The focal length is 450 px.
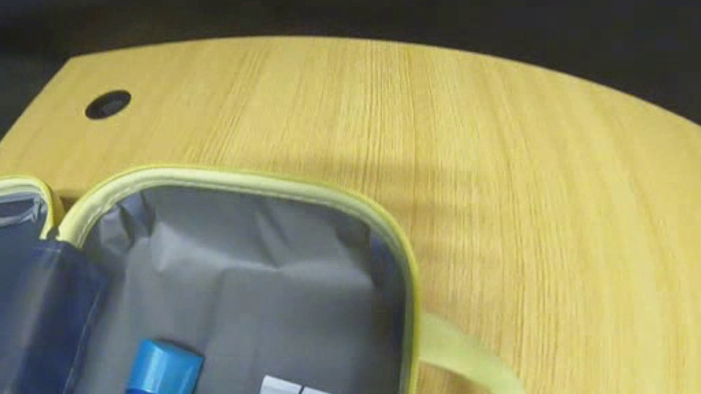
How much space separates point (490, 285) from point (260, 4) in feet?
1.256

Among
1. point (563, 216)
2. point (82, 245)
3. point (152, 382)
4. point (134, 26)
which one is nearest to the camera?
point (152, 382)

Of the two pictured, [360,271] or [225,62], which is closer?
[360,271]

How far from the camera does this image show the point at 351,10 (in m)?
0.441

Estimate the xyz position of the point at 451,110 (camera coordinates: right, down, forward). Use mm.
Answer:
(101, -98, 414)

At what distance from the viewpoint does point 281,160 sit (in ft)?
1.198

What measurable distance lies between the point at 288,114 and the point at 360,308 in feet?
0.760

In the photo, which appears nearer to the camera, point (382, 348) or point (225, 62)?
point (382, 348)

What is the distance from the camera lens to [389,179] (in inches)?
13.85

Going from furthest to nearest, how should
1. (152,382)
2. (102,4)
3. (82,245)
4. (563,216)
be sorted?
(102,4)
(563,216)
(82,245)
(152,382)

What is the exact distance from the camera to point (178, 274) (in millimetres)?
268

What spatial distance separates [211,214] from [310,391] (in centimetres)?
13.6

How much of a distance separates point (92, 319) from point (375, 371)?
179 millimetres

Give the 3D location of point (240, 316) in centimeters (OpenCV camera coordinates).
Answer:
(-6.6, 8.2, 24.9)

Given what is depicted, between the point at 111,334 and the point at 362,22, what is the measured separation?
429 mm

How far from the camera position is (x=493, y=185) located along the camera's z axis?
0.354 meters

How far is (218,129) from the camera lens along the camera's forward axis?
0.394 m

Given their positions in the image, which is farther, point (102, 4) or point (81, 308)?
point (102, 4)

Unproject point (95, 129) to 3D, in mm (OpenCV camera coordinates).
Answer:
(-259, -97, 410)

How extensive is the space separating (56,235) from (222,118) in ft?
0.721

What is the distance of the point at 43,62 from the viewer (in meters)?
0.473

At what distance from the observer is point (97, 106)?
1.439ft

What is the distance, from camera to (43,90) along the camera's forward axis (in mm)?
479
